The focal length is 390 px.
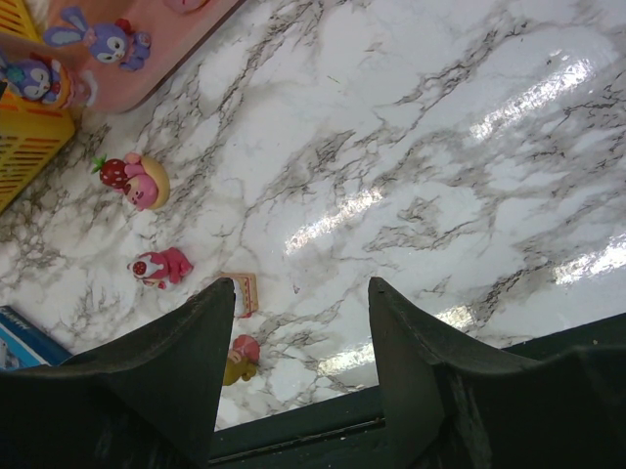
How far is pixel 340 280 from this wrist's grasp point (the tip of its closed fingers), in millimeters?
200

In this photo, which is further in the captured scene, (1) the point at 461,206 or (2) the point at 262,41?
(2) the point at 262,41

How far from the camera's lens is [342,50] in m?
0.32

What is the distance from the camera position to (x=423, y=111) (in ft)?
0.97

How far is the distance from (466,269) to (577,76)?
150 millimetres

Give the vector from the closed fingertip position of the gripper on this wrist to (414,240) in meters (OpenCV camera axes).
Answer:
(0.086, -0.016, 0.163)

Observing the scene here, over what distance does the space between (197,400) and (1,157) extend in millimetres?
496

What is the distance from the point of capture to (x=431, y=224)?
0.30m

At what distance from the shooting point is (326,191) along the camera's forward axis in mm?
342

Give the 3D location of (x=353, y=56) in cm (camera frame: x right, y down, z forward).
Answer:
(3.1, -14.9, 31.6)

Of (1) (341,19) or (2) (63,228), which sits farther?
(2) (63,228)

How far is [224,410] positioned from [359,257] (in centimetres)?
24.7

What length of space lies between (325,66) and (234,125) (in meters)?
0.11

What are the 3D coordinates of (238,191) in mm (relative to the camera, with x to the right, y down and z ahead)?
(-77, -45, 384)

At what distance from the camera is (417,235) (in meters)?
0.31

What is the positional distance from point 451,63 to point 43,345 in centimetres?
63.2

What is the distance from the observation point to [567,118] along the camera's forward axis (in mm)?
256

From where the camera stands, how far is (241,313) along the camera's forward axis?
14.50 inches

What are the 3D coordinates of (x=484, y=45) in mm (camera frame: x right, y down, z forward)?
(121, -137, 273)

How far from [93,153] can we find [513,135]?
46.6 cm

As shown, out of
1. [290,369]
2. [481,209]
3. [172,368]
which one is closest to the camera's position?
[172,368]

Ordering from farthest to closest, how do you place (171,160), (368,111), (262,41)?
(171,160) → (262,41) → (368,111)

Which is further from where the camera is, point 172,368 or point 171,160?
point 171,160

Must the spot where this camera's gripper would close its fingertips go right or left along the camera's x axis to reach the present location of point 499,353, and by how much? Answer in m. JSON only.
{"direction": "right", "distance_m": 0.043}

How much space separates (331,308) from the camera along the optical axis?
35.4cm

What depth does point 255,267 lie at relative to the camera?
1.266 ft

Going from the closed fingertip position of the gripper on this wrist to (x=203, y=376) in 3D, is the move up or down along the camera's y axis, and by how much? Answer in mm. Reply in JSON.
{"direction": "down", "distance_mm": 20}
